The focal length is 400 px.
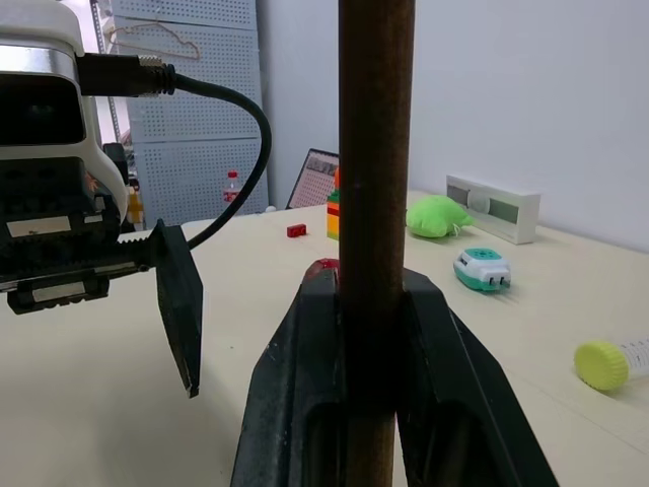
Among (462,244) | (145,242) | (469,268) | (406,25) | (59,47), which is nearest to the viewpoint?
(406,25)

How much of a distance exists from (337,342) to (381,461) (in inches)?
1.36

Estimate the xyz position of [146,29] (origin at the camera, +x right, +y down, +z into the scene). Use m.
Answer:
(-0.570, -0.707, 1.309)

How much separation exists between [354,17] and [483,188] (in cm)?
63.1

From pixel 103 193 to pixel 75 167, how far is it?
0.064ft

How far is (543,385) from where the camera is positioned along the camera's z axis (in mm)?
294

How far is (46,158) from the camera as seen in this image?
0.15 meters

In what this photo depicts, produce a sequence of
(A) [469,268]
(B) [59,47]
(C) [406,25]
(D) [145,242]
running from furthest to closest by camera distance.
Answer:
(A) [469,268] → (D) [145,242] → (B) [59,47] → (C) [406,25]

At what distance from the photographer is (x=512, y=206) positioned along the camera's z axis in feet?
1.91

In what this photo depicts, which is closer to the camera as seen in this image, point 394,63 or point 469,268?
point 394,63

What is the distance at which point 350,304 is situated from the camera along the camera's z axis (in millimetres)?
73

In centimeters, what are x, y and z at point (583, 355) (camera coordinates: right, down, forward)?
(19.6, 8.3, 29.4)

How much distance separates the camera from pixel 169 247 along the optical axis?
165 millimetres

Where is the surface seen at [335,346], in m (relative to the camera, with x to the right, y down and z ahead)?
(0.003, 0.016, 0.064)

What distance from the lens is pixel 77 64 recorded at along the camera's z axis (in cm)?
14.1

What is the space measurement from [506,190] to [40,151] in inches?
23.25

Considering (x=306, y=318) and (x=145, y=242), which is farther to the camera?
(x=145, y=242)

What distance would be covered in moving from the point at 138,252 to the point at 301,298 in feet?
0.44

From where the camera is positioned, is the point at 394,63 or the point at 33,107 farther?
the point at 33,107

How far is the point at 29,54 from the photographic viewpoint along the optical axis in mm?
124

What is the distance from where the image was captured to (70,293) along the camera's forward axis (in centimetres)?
17.1

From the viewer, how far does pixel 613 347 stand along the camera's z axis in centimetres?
28.1

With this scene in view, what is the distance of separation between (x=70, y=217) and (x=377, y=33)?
14.2 cm
